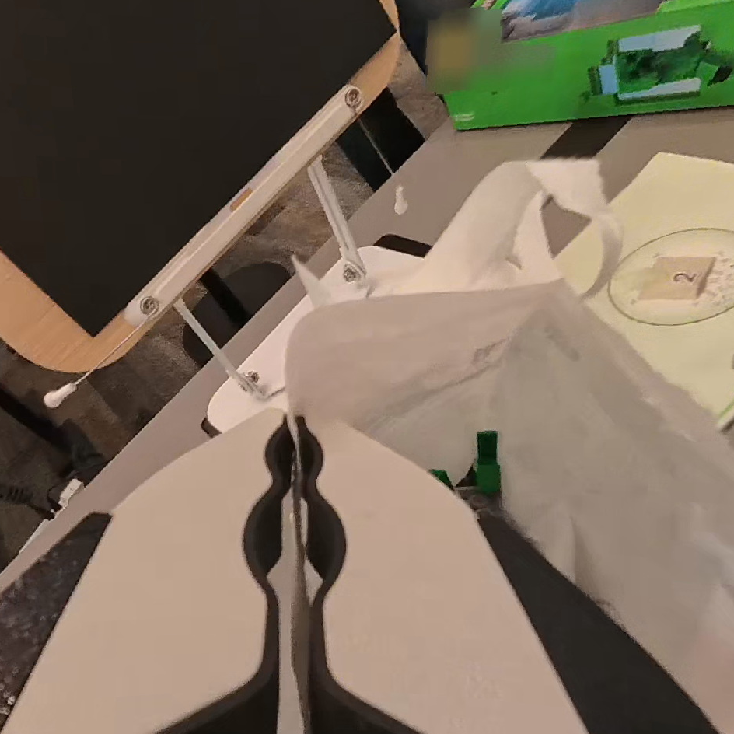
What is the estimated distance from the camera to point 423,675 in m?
0.07

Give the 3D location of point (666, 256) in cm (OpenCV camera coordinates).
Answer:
(19.4, -6.6, 46.3)

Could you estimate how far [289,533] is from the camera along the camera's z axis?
0.43m

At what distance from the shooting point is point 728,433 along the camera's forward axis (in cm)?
36.4

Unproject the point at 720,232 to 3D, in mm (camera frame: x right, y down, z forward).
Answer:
(223, -79, 458)

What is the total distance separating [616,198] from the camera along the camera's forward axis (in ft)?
1.71

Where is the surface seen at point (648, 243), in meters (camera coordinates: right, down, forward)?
(0.187, -0.077, 0.478)

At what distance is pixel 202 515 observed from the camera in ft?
0.30

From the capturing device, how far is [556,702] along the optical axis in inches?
2.64

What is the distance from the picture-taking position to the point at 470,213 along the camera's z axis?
0.16m

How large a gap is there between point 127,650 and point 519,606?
0.05 m

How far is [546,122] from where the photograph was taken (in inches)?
24.78

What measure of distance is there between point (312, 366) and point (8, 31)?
0.35 metres

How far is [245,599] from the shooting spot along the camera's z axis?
76 millimetres
